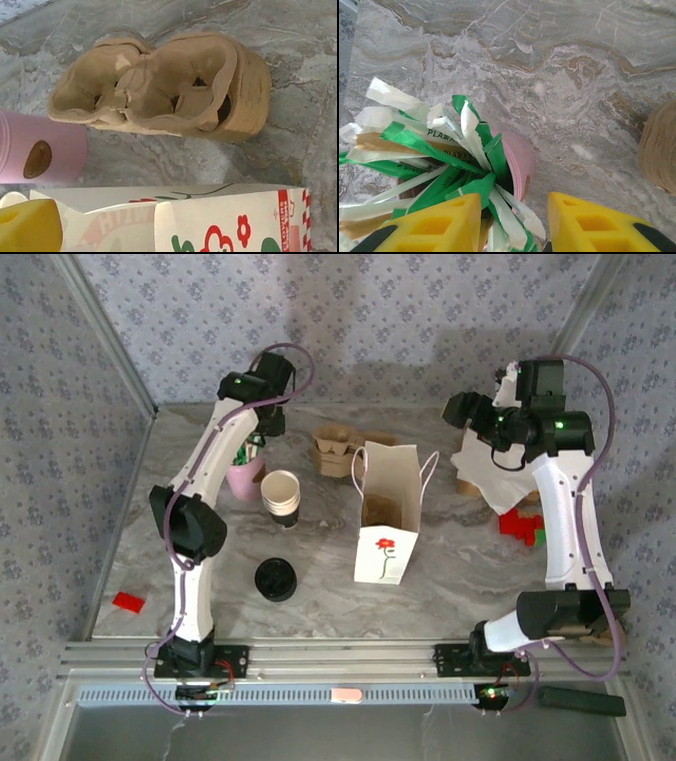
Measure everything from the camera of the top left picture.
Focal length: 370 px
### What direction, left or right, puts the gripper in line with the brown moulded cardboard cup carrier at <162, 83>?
Left.

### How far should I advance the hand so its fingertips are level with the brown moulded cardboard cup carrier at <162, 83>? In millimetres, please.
272 millimetres.

